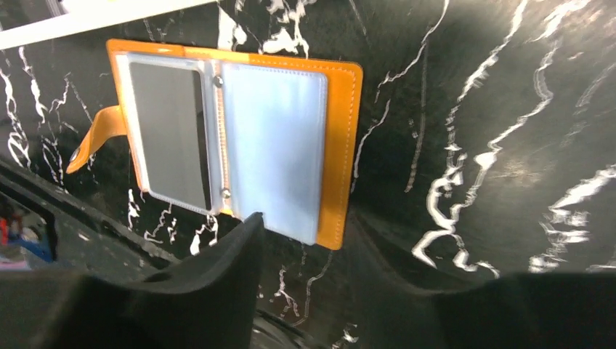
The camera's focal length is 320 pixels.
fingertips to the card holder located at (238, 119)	66 mm
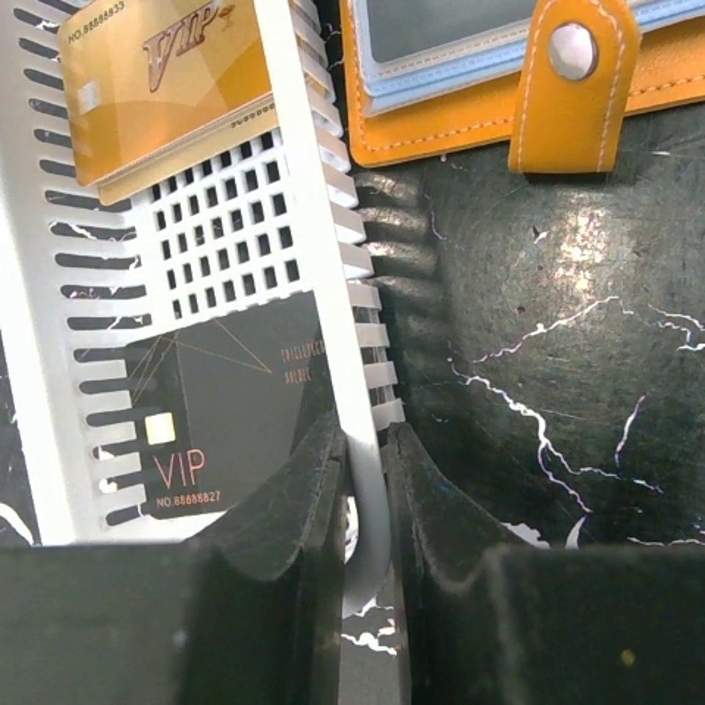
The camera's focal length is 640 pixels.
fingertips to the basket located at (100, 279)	105 mm
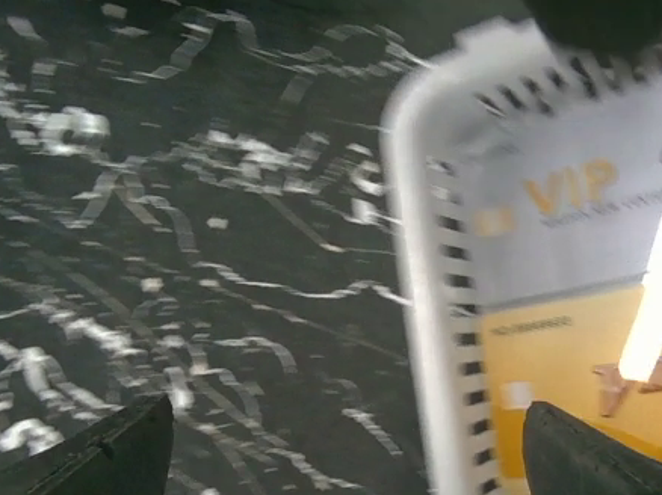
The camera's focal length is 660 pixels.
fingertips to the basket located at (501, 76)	113 mm
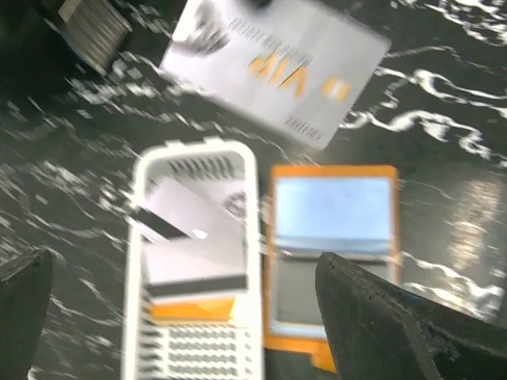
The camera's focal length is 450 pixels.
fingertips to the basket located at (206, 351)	252 mm
